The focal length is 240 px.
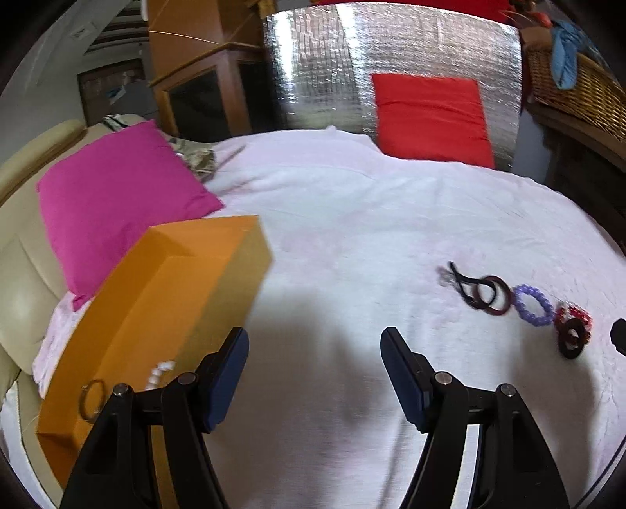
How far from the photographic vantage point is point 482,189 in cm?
38.0

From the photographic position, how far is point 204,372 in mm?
78

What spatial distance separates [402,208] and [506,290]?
0.201m

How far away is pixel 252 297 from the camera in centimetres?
24.3

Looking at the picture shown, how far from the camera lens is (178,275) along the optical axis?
0.297 meters

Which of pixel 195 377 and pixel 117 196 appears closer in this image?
pixel 195 377

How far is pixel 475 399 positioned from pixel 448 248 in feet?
0.784

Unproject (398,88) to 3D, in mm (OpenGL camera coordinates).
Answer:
(296, 620, -612)

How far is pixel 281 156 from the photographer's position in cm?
52.0

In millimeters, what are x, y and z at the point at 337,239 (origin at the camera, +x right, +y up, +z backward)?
(33, 39, -308)

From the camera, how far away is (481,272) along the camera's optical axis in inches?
8.81

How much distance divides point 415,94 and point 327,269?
2.445ft

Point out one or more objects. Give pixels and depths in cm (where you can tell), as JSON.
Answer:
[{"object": "orange box", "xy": [164, 298], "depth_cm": 26.9}, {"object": "red cushion", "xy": [430, 118], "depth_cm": 58.0}, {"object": "wicker basket", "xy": [579, 86]}, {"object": "white bead bracelet", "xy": [159, 374]}, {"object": "cream sofa", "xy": [24, 274]}, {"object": "pink pillow", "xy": [117, 204], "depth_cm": 33.1}]

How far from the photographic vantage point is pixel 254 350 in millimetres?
205

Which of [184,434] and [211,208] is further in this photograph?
[211,208]

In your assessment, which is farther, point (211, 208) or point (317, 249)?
point (211, 208)

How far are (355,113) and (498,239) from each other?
0.778m

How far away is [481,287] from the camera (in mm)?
211
